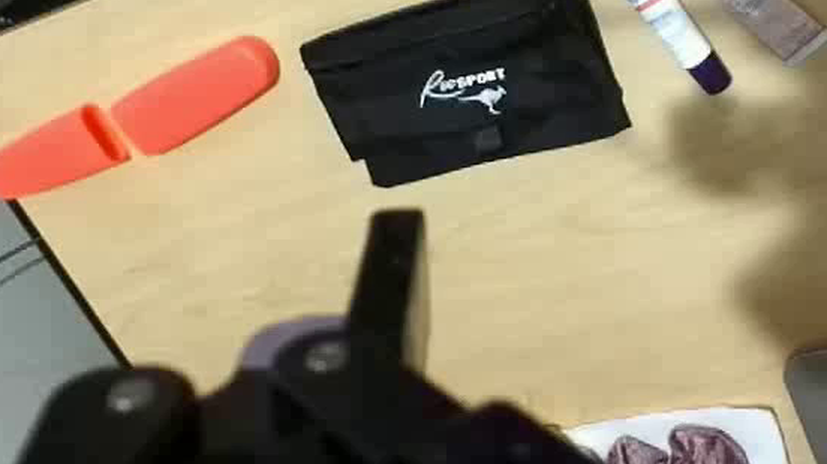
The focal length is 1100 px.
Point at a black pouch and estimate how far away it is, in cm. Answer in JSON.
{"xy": [468, 81], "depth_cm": 61.7}
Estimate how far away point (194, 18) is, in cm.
65.5
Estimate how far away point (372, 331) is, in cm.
12.4
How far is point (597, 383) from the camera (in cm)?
72.8
